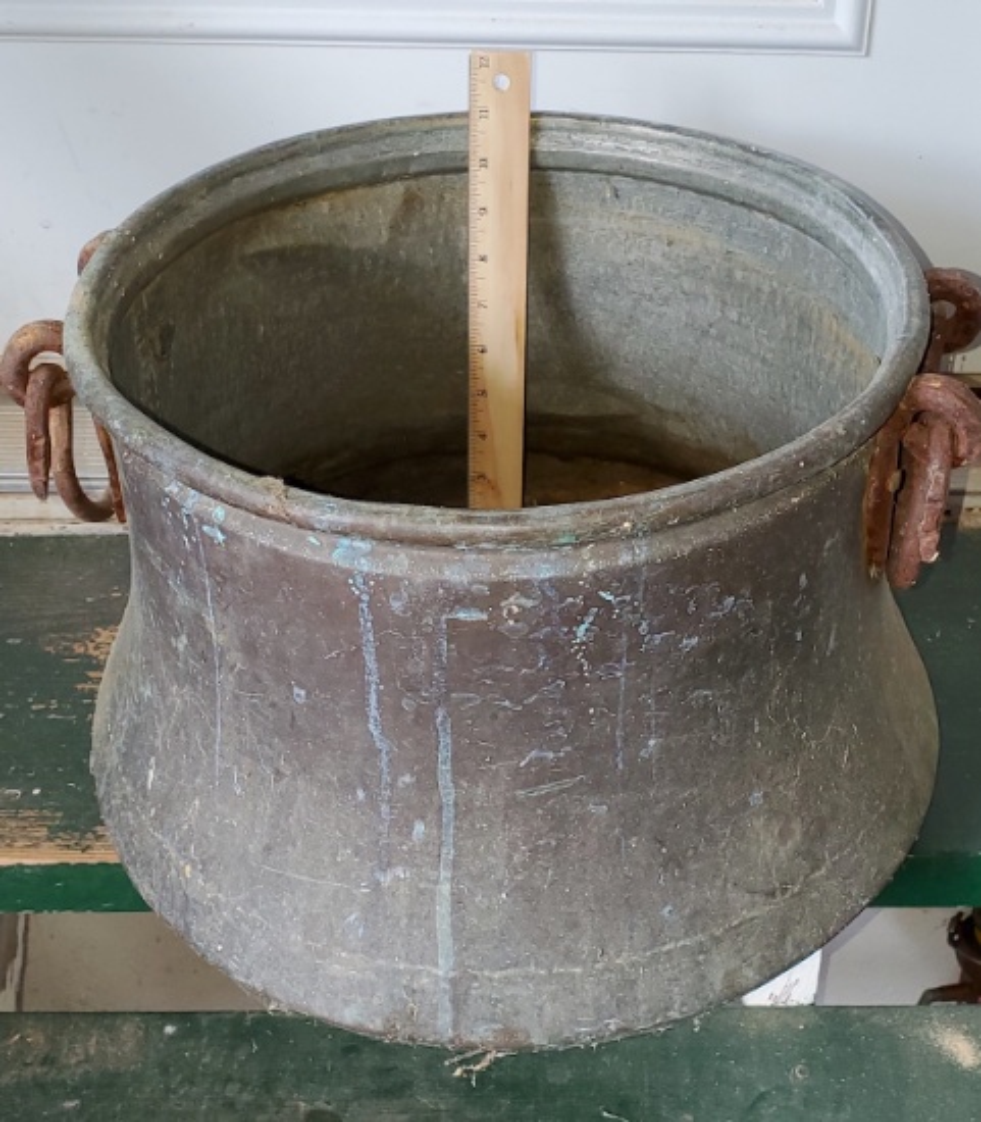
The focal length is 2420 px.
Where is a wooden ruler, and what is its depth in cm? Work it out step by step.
Pixel: (496, 276)
Endpoints: (496, 508), (500, 52)
Span in pixels = sqrt((500 - 496)^2 + (508 - 52)^2) = 456 px
Real span ≈ 24.0 cm
Depth = focal length * real span / span in pixels = 2420 * 24.0 / 456 = 127.4 cm
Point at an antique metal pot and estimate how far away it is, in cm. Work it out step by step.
Pixel: (531, 647)
Endpoints: (457, 117), (539, 1039)
Span in pixels = sqrt((539 - 457)^2 + (1039 - 117)^2) = 926 px
Real span ≈ 41.9 cm
Depth = focal length * real span / span in pixels = 2420 * 41.9 / 926 = 109.5 cm
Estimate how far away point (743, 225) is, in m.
1.22
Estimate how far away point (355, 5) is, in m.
1.34
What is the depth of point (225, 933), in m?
1.12
